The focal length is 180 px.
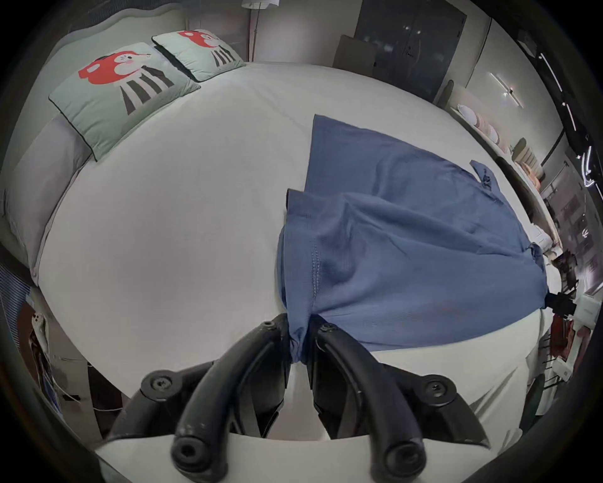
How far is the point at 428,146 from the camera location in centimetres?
31.3

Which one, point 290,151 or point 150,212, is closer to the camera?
point 150,212

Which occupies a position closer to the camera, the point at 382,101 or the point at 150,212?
the point at 150,212

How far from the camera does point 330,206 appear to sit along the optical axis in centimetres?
18.3

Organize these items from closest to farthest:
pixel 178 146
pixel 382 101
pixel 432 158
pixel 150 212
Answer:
pixel 150 212 < pixel 178 146 < pixel 432 158 < pixel 382 101

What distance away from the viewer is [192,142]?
0.220 m

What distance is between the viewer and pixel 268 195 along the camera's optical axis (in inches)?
7.30

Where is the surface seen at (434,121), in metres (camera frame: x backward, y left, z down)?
(-0.475, -0.526, -0.476)

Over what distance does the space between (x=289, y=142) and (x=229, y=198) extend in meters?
0.125

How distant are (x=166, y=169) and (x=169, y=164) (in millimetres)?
12

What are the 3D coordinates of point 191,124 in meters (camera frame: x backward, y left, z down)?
(-0.251, 0.213, -0.226)

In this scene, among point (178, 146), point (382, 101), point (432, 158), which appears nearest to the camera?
point (178, 146)

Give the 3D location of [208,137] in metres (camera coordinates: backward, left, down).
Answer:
(-0.228, 0.149, -0.165)

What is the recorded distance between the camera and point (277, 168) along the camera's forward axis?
0.203 metres

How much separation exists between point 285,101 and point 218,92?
0.229 meters

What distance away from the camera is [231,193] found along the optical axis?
18.1cm

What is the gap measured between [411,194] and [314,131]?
0.179 meters

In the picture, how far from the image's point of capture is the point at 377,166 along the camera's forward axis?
0.755 feet

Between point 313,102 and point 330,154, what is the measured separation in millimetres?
224

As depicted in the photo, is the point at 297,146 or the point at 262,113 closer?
the point at 297,146

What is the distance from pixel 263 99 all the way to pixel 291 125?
0.162 meters

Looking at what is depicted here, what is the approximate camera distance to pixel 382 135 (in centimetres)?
27.5

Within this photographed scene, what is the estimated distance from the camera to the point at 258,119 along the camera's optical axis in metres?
0.263
